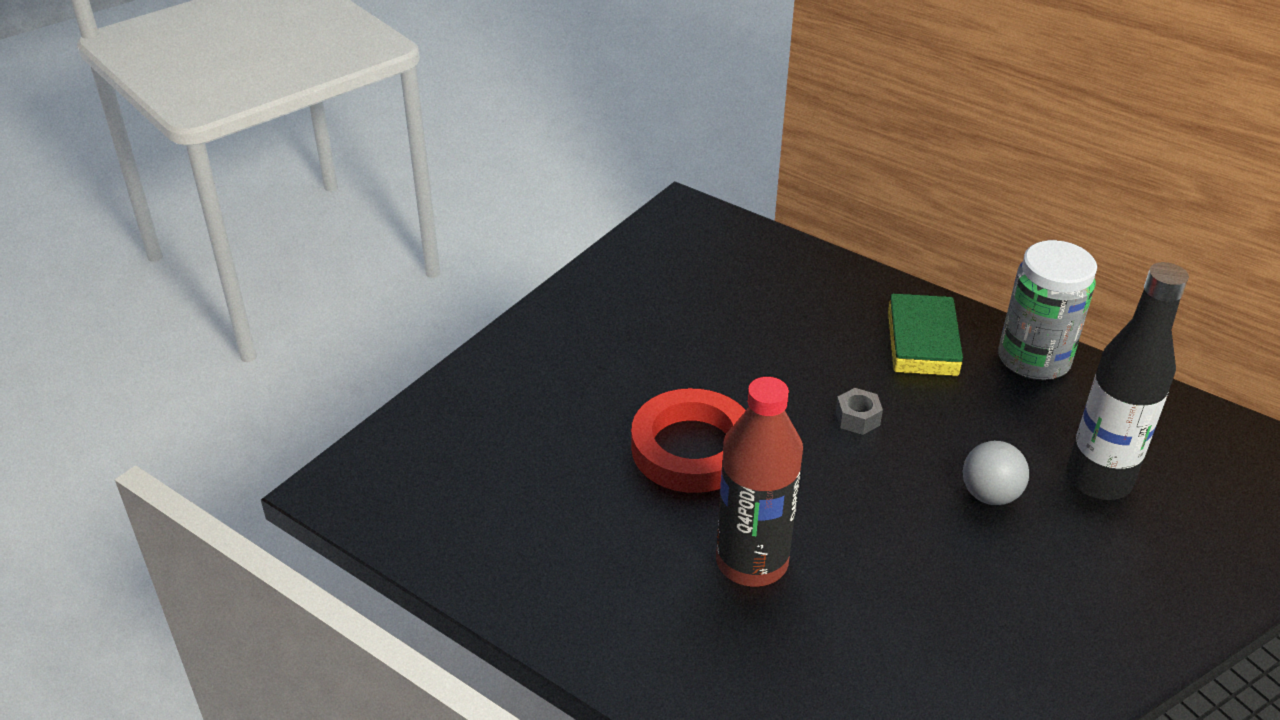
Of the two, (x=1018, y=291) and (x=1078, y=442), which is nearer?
(x=1078, y=442)

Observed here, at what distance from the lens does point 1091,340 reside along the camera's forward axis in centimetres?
165.6

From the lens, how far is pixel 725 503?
103.9 cm

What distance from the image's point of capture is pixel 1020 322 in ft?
4.094

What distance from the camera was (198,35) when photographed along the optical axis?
2165 mm

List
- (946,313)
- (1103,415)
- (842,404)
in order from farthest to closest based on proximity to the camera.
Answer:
(946,313) > (842,404) > (1103,415)

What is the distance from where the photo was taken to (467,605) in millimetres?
1063

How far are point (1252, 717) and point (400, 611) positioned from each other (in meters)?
1.175

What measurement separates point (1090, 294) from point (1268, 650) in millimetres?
362

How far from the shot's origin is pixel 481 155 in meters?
2.749

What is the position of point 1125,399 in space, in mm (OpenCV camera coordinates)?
(408, 33, 1084)

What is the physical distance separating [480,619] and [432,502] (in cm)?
14.1

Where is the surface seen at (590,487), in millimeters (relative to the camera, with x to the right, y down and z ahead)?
(-45, 115, 1166)

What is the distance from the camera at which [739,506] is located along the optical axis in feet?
3.362

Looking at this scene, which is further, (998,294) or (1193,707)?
(998,294)

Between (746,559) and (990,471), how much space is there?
234 mm

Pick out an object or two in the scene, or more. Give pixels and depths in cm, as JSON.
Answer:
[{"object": "jar", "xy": [1047, 309], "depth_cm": 121.9}, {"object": "sponge", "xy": [924, 335], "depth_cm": 129.5}]

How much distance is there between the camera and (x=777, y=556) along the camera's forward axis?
1063 millimetres
